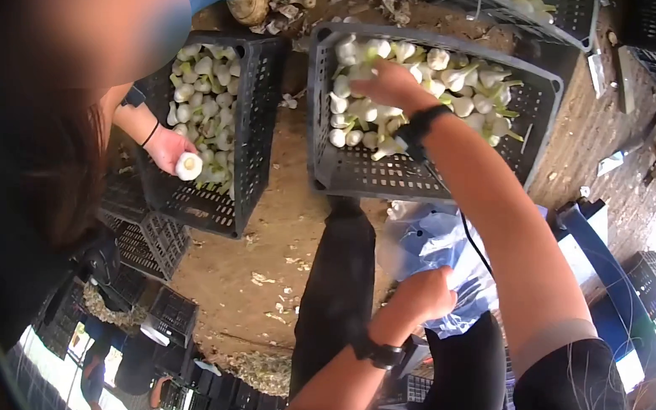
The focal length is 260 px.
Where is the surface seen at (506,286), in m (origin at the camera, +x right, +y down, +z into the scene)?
(0.164, 0.078, 0.191)

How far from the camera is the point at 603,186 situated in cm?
47.4

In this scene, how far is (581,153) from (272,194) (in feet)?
3.042

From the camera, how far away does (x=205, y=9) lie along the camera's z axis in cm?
45.6

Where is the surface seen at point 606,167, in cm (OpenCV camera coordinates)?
(83.9, -11.8, 43.4)

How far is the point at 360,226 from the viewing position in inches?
24.86

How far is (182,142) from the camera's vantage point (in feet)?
1.520

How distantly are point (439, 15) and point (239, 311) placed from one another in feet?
5.027

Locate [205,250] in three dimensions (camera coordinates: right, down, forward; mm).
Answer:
(-535, 193, 1019)

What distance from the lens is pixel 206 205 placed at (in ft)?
2.081

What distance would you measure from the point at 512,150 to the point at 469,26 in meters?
0.309

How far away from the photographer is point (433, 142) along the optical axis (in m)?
0.303

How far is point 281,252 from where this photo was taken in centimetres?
95.7

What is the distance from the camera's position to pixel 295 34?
1.612 feet

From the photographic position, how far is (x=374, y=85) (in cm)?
35.7

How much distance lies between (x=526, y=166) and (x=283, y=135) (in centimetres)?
58.8
